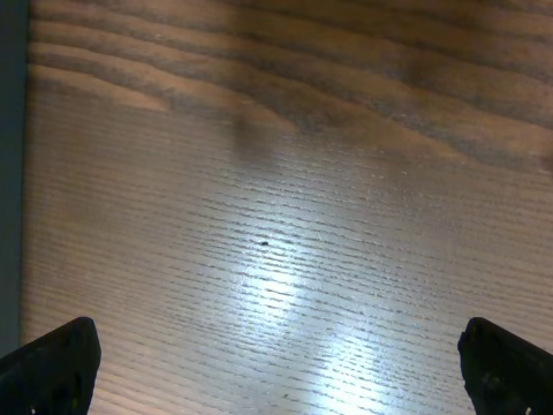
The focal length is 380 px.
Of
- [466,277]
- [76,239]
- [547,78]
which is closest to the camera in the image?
[547,78]

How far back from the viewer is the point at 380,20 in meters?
0.151

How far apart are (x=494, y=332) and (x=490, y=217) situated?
9.5 centimetres

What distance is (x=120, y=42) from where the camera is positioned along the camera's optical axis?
0.169m

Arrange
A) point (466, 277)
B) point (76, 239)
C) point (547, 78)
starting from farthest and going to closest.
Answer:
point (76, 239), point (466, 277), point (547, 78)

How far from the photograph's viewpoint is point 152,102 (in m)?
0.173

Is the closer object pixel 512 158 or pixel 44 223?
pixel 512 158

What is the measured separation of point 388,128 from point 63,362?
0.463 ft

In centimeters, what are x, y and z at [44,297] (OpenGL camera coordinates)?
(-13.1, -5.1, -20.8)

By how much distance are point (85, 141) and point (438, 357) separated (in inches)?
7.97

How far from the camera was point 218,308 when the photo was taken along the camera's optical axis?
19.3 cm

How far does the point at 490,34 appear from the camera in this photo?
0.146 m

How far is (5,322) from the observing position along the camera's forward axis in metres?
0.202

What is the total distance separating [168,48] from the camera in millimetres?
166

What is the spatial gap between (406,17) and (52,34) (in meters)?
0.158

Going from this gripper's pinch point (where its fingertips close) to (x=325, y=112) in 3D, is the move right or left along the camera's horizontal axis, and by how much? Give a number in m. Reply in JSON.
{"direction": "right", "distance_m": 0.023}

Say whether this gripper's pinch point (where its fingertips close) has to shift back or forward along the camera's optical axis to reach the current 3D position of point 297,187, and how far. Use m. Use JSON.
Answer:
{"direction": "forward", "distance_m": 0.077}

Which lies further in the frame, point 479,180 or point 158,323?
point 158,323

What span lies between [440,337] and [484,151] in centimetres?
8.9

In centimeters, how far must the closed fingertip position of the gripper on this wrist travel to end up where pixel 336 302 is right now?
9.3

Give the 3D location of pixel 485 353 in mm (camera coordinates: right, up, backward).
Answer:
(46, -32, -82)

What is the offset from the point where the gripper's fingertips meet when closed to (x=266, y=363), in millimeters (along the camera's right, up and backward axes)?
(-4, -48, -101)

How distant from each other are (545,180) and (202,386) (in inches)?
7.72

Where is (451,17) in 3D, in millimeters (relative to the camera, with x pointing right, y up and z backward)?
(69, 75, -147)

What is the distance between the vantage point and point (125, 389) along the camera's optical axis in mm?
215

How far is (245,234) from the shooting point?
7.13 inches
